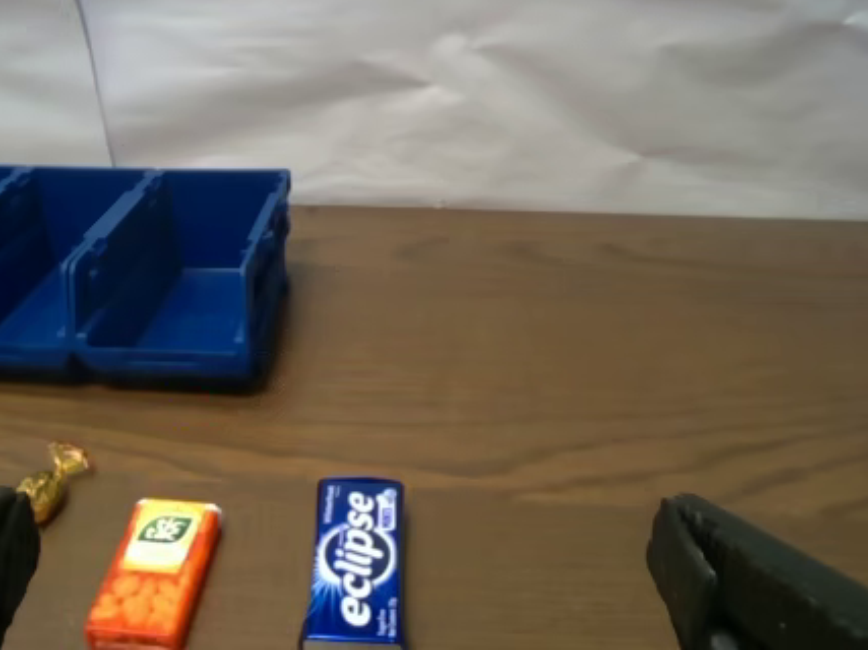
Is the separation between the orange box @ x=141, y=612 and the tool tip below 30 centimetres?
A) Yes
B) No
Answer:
A
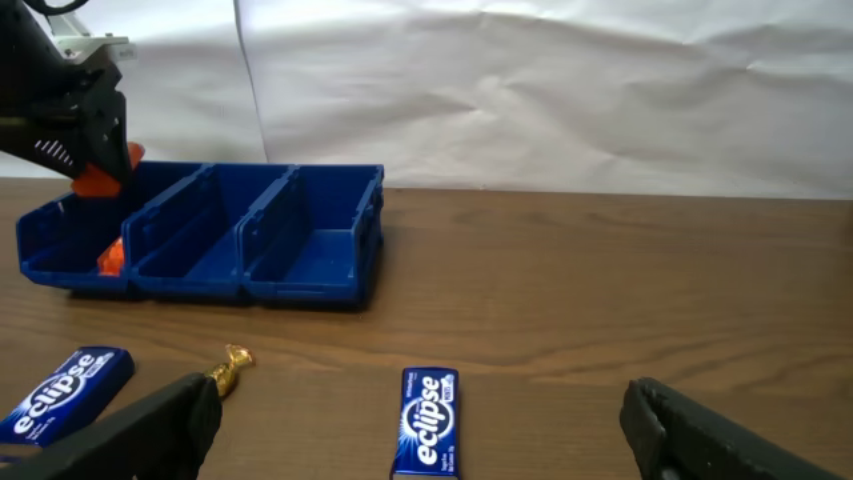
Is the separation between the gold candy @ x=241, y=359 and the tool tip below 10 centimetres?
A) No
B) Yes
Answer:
A
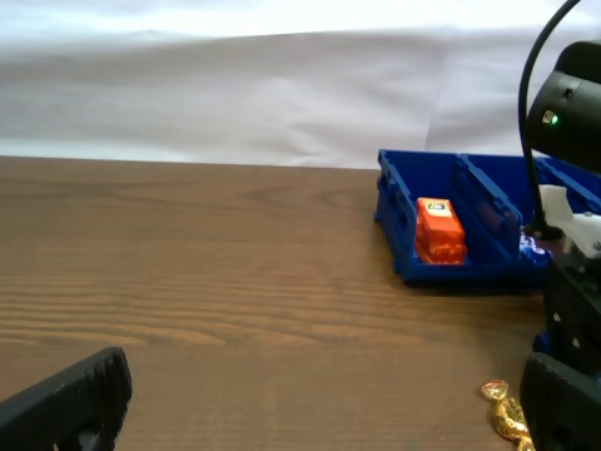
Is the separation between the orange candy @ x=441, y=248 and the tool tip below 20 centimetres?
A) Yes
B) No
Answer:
B
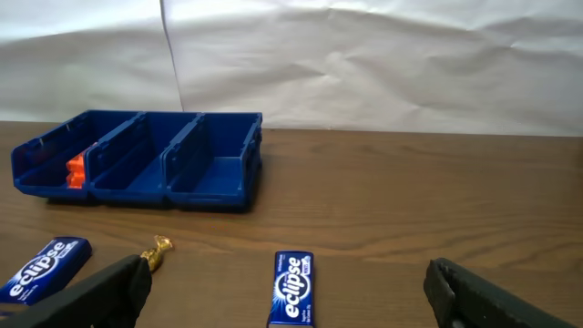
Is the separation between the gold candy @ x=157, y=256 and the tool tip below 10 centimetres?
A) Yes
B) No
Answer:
B
